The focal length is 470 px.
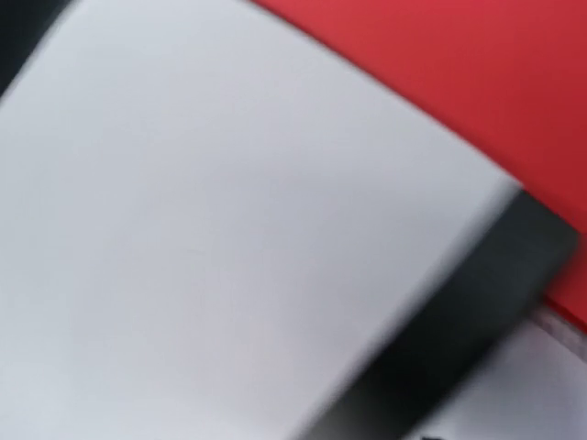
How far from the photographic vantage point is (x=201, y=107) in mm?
182

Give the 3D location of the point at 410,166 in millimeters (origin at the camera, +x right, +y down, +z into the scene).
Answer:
(41, -18, 154)

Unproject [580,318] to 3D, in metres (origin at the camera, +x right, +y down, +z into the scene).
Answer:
(0.092, 0.031, 0.132)

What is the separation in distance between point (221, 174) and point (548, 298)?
0.123 meters

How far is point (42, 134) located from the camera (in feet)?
0.675

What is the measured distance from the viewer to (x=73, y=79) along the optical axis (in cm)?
20.6

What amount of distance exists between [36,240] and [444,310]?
0.175 m

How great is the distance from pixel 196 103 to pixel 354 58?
6.5 centimetres

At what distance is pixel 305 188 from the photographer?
6.48 inches

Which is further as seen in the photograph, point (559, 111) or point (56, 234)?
point (56, 234)

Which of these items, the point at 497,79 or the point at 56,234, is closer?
the point at 497,79

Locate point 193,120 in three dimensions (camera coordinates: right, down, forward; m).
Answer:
(-0.038, -0.040, 0.182)

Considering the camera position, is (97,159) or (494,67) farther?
(97,159)

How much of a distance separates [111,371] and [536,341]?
164 mm

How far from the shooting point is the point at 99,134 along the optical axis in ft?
0.645

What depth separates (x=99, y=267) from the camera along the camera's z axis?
186 mm

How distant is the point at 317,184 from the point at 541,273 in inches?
3.17

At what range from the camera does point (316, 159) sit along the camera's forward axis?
16.5 cm

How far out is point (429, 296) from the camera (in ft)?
0.486

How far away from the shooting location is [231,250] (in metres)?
0.170

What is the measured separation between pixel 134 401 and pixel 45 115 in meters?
0.139
